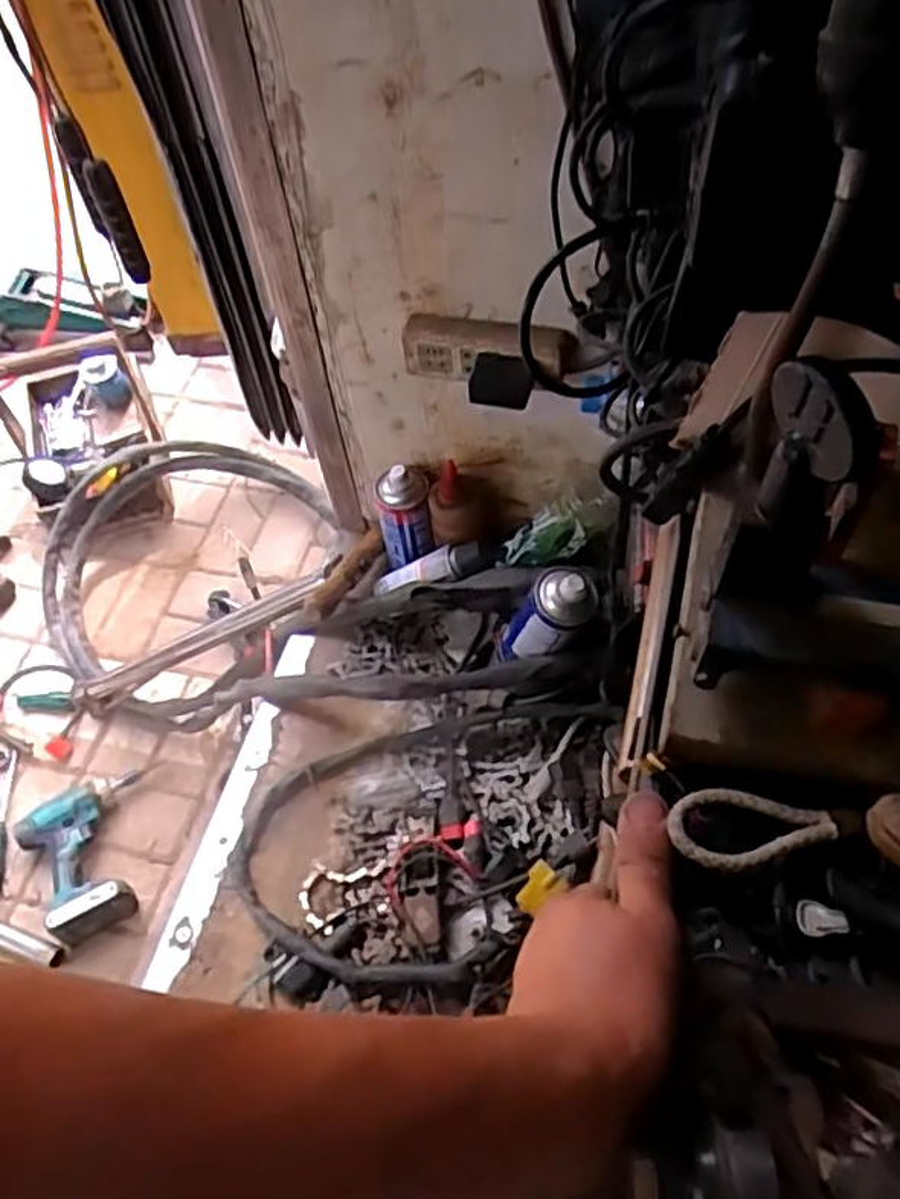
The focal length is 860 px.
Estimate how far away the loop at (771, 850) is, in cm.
34.2
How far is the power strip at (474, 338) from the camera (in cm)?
82.0
